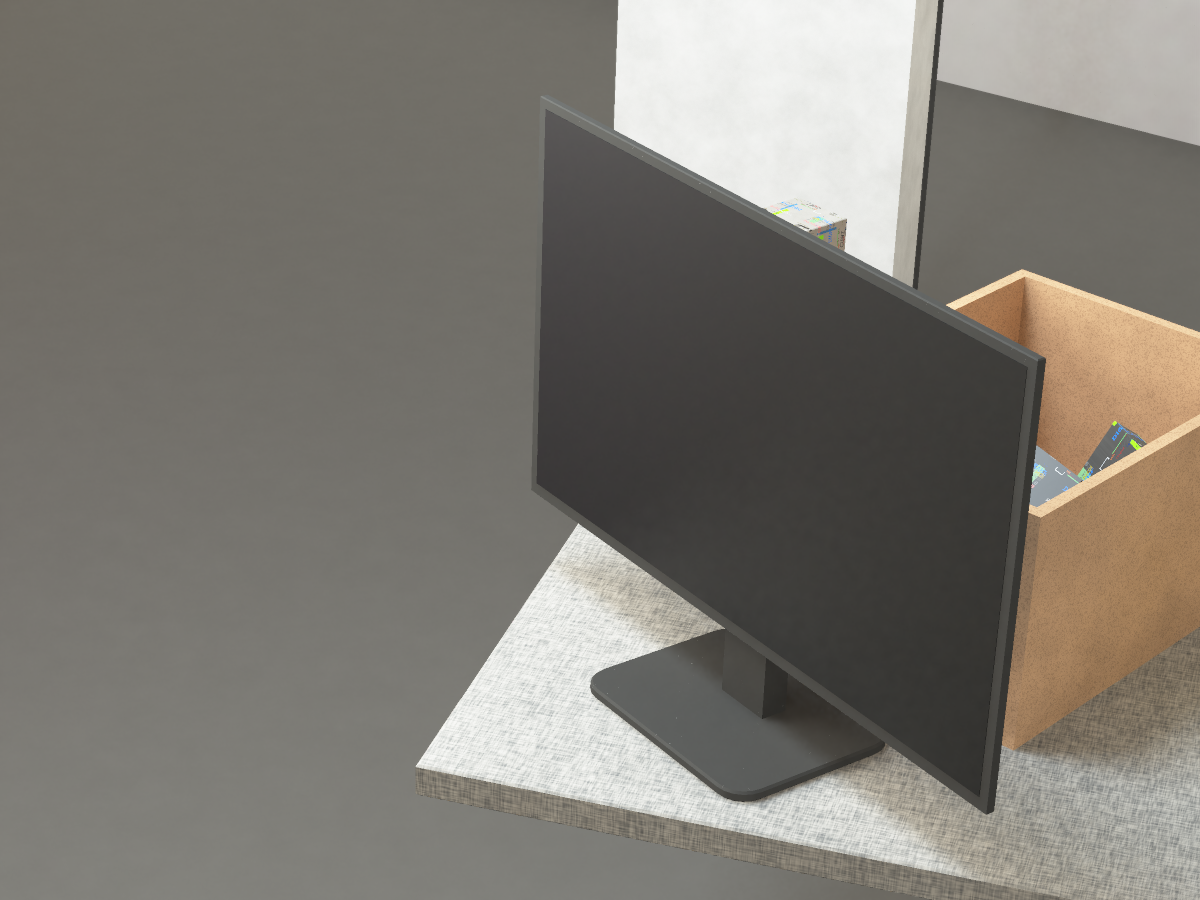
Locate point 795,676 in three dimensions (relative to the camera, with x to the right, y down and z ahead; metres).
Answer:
(0.158, 0.183, 2.258)

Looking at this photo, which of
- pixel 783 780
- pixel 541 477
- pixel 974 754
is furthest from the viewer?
pixel 541 477

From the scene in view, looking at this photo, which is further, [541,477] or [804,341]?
[541,477]

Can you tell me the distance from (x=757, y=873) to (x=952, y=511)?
148.7cm

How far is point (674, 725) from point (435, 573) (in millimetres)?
1791

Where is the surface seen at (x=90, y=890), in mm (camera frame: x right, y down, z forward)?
(-615, 531, 3374)

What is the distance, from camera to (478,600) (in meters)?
4.02

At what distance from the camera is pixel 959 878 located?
2.16 metres

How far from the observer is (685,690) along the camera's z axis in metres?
2.37

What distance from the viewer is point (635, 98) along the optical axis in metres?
3.70

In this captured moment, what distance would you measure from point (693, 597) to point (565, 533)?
1853 millimetres

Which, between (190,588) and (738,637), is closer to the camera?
(738,637)

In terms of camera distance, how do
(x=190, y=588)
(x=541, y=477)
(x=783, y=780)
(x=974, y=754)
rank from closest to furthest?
1. (x=974, y=754)
2. (x=783, y=780)
3. (x=541, y=477)
4. (x=190, y=588)

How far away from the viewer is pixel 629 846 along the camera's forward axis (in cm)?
348.9

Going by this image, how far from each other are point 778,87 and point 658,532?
4.550 feet

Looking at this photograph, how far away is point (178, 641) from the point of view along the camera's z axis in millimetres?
3891

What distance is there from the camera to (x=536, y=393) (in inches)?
97.82

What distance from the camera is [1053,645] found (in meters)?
2.31

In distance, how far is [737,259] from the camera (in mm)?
2184

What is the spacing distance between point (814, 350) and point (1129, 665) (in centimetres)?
49.6

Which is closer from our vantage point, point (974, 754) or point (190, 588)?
point (974, 754)

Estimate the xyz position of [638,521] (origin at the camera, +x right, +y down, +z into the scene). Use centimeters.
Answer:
(3.3, 6.1, 239.6)

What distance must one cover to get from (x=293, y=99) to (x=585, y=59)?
2.230 ft
